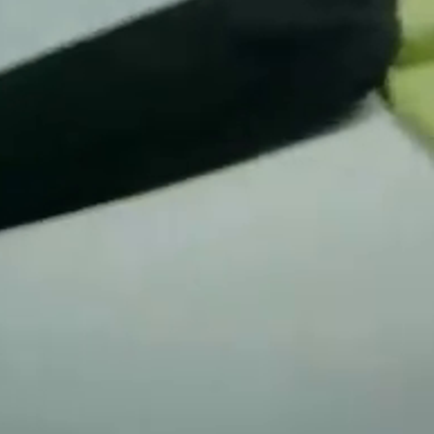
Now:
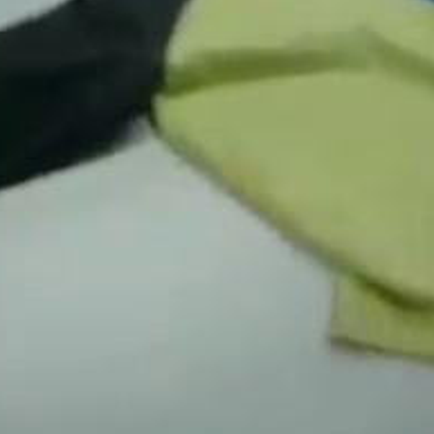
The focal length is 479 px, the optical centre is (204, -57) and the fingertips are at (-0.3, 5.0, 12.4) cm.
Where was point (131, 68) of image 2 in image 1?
[362, 36]
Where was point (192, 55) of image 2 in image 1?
[422, 27]
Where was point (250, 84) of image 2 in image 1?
out of view
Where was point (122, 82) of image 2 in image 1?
[357, 49]
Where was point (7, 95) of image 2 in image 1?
[238, 59]
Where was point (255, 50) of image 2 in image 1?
out of view
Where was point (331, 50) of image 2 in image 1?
out of view
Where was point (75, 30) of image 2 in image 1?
out of view
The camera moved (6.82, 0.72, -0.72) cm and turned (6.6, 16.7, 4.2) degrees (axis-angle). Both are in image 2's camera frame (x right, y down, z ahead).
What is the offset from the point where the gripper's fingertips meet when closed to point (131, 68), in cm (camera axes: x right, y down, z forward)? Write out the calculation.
In image 1: (362, 36)
Lens distortion: too large to triangulate
Estimated depth: about 30.6 cm
Right of the camera: about -4.8 cm
Down from the camera: about 8.2 cm
Offset = (right, down, depth) - fingertips = (-4.8, 8.2, 30.6) - (-0.3, 5.0, 12.4) = (-4.5, 3.2, 18.2) cm
Between the fingers? no
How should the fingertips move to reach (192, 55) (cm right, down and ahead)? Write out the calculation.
In image 1: (422, 27)
Lens distortion: too large to triangulate
Estimated depth: about 31.3 cm
Right of the camera = (x - centre x) * depth / focal length = (192 - 204) * 31.3 / 479 = -0.8 cm
Down from the camera = (y - centre y) * depth / focal length = (55 - (-57)) * 31.3 / 479 = 7.3 cm
Offset = (right, down, depth) - fingertips = (-0.8, 7.3, 31.3) - (-0.3, 5.0, 12.4) = (-0.5, 2.3, 18.9) cm
Between the fingers? no
